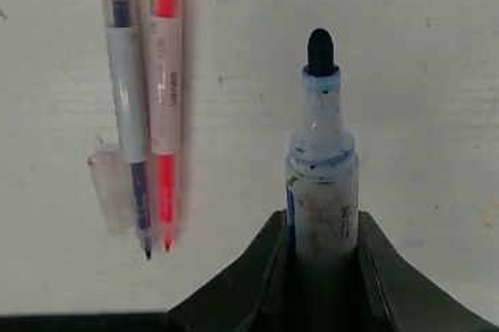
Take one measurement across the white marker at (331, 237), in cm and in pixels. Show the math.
Actual size ~ 1.4 cm
Edge pixels: (290, 237), (356, 237)
Size in pixels = 356 - 290 = 66 px
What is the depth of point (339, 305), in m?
0.115
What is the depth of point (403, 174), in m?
0.191
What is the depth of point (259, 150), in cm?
19.2
